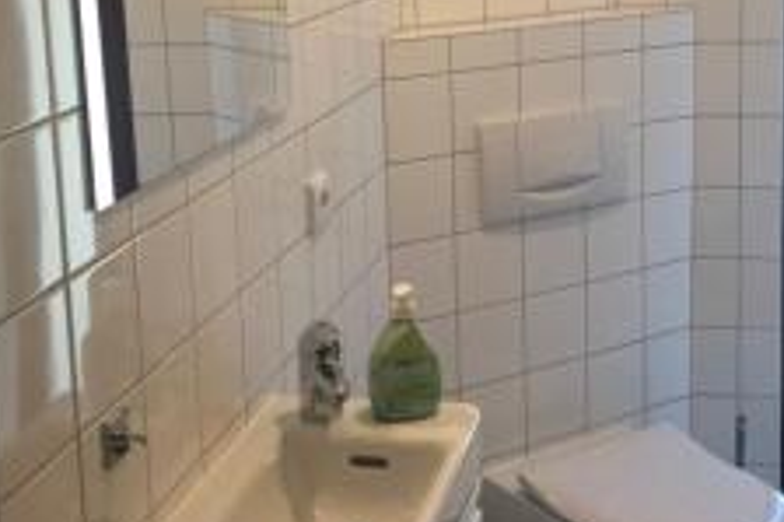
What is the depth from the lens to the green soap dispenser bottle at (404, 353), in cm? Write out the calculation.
Edge pixels: (405, 282), (404, 423)
True size across the view ~ 19.6 cm
Size in the image = sqrt((405 - 404)**2 + (423 - 282)**2) = 141 px
Focal length ~ 1370 px
Distance = focal length * true size / size in the image = 1370 * 19.6 / 141 = 190.4 cm
